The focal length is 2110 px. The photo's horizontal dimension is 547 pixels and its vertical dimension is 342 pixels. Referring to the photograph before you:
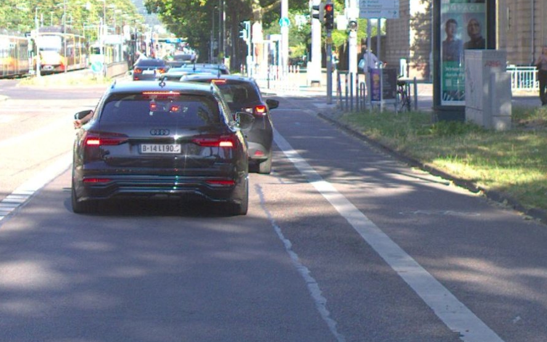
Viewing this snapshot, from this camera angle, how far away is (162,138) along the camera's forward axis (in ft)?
71.5

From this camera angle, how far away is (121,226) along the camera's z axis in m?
20.6

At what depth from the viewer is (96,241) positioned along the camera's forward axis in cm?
1899

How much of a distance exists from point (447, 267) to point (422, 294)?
1947 millimetres

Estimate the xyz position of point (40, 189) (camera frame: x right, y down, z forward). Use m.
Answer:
(-2.89, 0.23, 26.24)

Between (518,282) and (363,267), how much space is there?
1532 millimetres

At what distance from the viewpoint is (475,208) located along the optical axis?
2435 centimetres

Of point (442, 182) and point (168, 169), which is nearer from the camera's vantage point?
point (168, 169)

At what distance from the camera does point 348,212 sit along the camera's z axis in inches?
918

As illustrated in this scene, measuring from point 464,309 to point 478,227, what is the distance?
718 centimetres

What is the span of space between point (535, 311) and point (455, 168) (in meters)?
17.7

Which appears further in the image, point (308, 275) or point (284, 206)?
point (284, 206)

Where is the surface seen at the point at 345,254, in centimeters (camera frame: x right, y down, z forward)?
(62, 71, 1813)

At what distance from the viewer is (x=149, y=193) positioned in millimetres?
21826

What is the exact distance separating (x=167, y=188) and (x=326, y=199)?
421 cm

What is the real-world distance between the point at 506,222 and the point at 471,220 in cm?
39

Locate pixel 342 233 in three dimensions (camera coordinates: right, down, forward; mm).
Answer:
(666, 596, 20287)

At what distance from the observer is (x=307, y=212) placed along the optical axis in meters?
23.4

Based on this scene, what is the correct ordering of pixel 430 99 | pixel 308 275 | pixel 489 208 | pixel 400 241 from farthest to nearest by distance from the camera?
pixel 430 99 → pixel 489 208 → pixel 400 241 → pixel 308 275

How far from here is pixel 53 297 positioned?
1443 cm

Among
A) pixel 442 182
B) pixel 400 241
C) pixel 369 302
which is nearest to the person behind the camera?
pixel 369 302

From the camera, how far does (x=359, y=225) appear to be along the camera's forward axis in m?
21.4

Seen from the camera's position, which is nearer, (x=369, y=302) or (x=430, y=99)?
(x=369, y=302)
